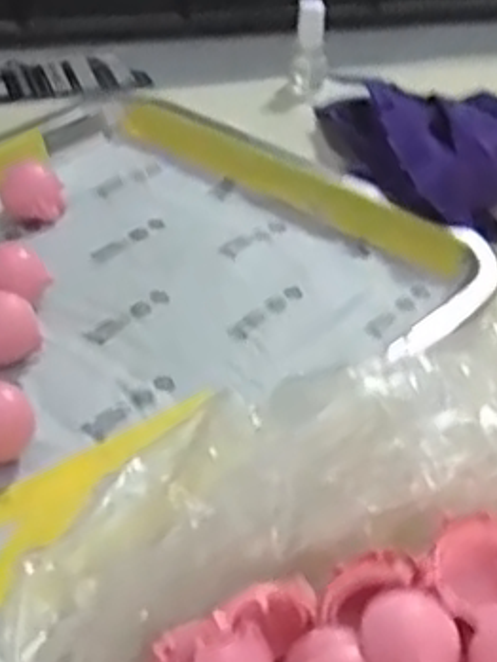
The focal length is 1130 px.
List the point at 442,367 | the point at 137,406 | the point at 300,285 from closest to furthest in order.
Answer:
the point at 442,367 → the point at 137,406 → the point at 300,285

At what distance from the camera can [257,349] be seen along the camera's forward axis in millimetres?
480

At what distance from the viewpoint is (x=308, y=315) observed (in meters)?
0.505

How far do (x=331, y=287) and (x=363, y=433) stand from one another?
0.184 meters

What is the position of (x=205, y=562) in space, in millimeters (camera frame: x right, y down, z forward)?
(-12, 67, 333)

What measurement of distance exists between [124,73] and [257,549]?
1.488 ft

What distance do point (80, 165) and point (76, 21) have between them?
166 millimetres

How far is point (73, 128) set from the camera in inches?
23.86

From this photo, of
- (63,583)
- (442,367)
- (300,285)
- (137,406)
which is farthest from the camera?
(300,285)

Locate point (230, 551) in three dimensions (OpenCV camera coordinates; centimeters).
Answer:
(-0.5, 6.4, 33.5)

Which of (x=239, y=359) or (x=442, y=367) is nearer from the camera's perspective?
(x=442, y=367)

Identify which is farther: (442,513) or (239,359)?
(239,359)

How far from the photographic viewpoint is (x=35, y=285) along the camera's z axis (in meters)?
0.485

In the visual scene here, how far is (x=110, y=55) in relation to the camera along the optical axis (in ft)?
2.363

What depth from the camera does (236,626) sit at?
0.318 m

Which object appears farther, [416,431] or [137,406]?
[137,406]

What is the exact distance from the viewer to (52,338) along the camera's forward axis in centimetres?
47.7

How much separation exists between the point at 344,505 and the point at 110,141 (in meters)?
0.323

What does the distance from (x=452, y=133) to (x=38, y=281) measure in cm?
21.2

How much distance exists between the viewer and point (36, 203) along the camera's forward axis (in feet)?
1.786

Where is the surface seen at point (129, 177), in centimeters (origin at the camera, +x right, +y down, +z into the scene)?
(-6.2, -8.1, 59.0)

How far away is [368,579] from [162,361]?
166 mm

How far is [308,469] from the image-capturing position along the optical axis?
339 millimetres
